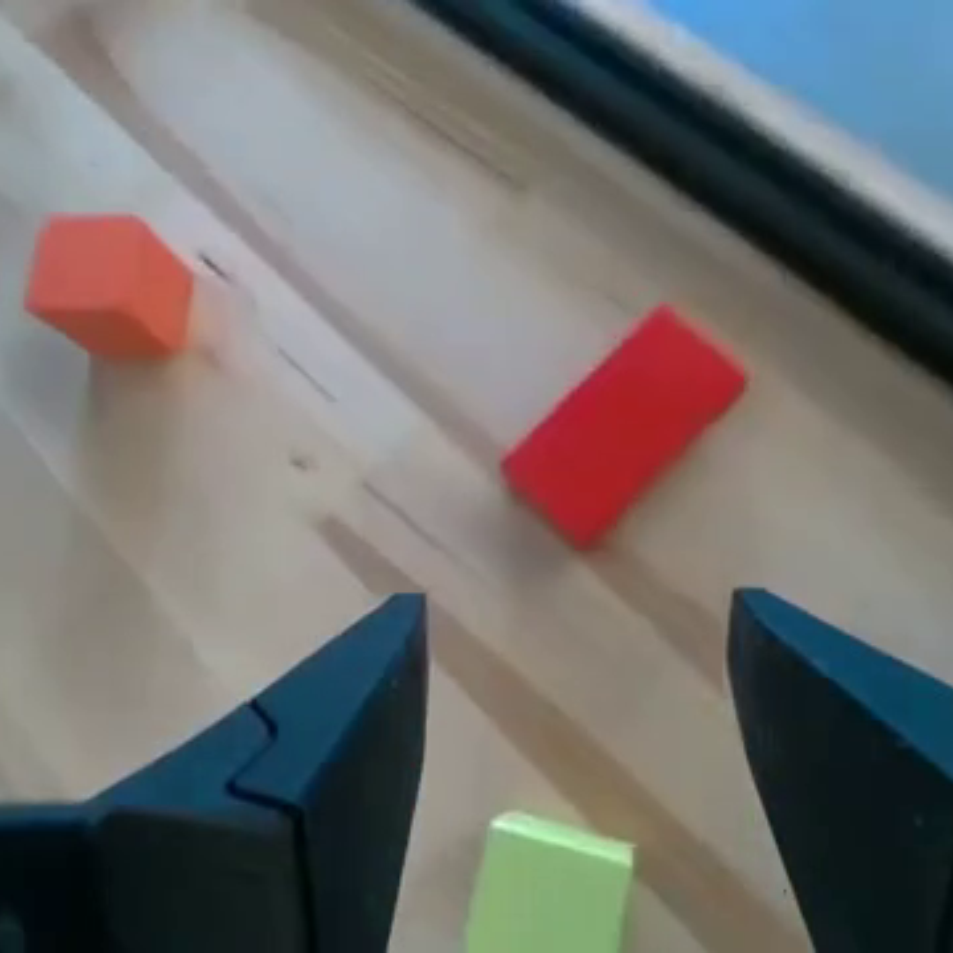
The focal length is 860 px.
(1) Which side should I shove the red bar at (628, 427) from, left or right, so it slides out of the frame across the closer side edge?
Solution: left
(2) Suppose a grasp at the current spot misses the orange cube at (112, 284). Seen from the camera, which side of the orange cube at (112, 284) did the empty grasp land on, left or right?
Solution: right
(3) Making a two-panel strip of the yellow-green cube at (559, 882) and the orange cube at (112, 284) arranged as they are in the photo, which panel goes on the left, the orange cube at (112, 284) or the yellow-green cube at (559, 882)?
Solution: the orange cube
